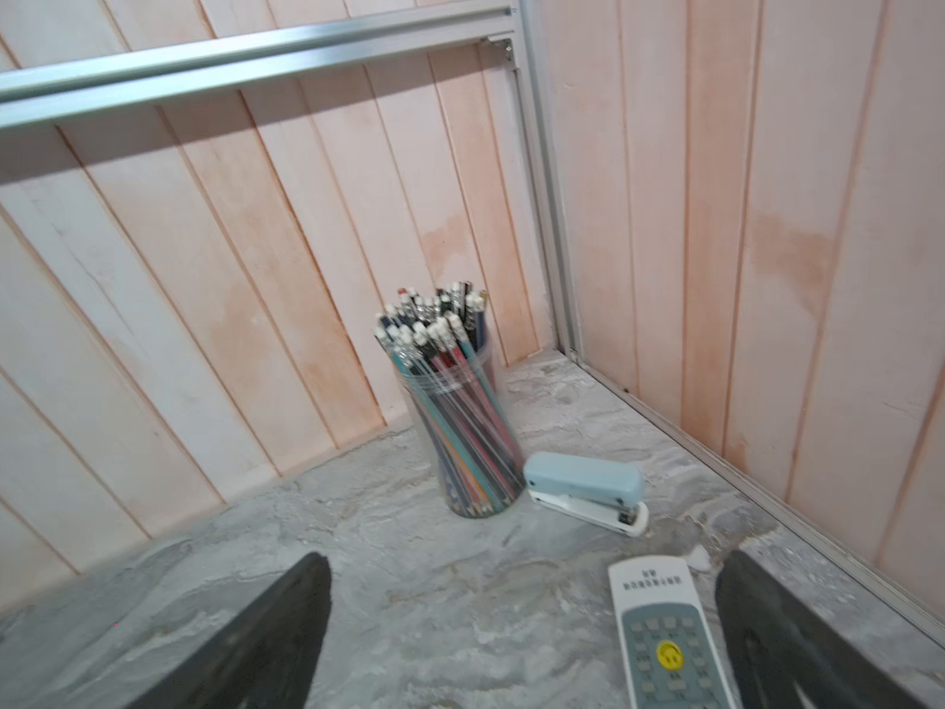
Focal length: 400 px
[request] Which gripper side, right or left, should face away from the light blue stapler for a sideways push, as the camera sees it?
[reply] Left.
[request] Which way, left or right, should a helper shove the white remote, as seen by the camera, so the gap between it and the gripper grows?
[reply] Right.
